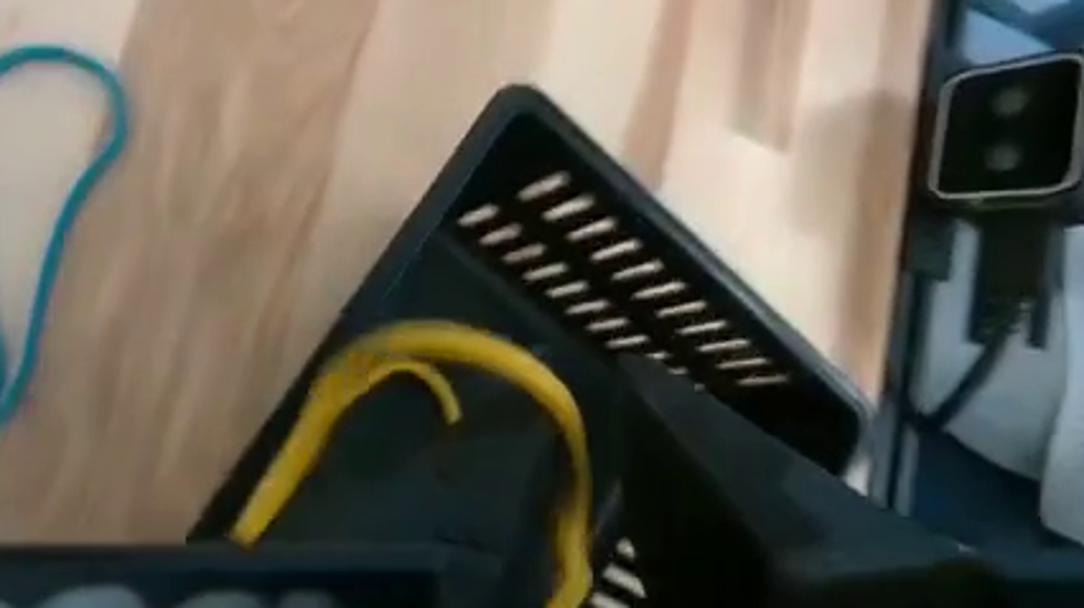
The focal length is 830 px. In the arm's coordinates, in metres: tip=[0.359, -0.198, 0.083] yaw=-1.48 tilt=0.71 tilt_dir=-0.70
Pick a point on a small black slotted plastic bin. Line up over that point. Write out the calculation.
Small black slotted plastic bin: pixel (538, 253)
Where the gripper would land: (372, 379)
Error right in the picture ≈ 0.030 m
Error up in the picture ≈ 0.027 m
Picture right, in the arm's axes = (cos(yaw), sin(yaw)) = (cos(-1.48), sin(-1.48)) = (0.091, -0.996)
Picture up, in the arm's axes = (-sin(yaw), cos(yaw)) = (0.996, 0.091)
Move = error right × picture right + error up × picture up = 0.030 × (0.091, -0.996) + 0.027 × (0.996, 0.091) = (0.030, -0.027) m
New position = tip + move = (0.359, -0.198) + (0.030, -0.027) = (0.389, -0.225) m
Length of the move = √(0.030² + (-0.027)²) = 0.040 m
Already lined up (within 0.02 m)? 0.040 ≥ 0.02, so no
